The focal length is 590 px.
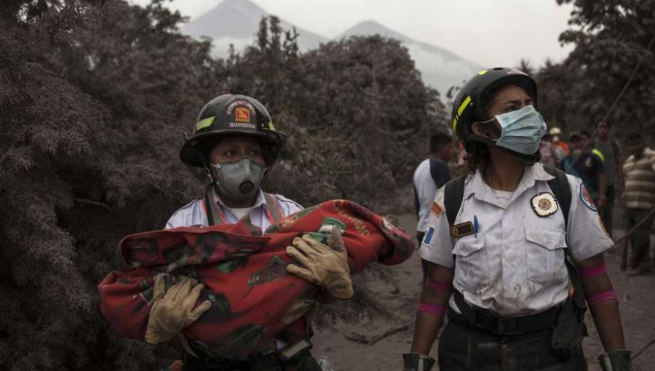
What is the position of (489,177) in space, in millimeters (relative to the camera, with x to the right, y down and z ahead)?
(684, -35, 2473)

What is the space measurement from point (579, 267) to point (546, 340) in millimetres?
347

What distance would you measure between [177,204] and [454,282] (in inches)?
82.0

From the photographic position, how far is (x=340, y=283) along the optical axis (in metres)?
2.02

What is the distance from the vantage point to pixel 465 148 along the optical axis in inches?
100

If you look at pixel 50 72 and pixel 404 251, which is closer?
pixel 404 251

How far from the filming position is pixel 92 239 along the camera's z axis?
3.71m

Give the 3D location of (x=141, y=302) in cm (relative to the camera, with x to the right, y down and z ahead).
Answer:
(-63, 40, 199)

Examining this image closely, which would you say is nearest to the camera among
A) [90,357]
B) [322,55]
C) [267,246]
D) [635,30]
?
[267,246]

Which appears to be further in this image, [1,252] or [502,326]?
[1,252]

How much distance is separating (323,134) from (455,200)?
816 centimetres

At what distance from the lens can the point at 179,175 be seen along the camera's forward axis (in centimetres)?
374

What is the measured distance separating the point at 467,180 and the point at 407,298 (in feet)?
17.6

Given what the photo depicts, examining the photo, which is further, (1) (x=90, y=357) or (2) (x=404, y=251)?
(1) (x=90, y=357)

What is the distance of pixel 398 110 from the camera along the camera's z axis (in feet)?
52.5

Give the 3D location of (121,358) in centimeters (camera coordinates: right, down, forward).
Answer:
(-122, 102, 347)

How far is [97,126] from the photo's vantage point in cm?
354

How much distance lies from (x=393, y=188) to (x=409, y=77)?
8626mm

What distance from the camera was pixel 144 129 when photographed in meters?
4.14

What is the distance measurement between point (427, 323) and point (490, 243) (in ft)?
1.64

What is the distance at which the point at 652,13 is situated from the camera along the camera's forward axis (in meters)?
14.8

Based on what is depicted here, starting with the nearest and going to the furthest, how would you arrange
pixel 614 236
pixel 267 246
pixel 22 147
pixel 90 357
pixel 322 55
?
pixel 267 246
pixel 22 147
pixel 90 357
pixel 614 236
pixel 322 55

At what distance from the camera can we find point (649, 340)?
229 inches
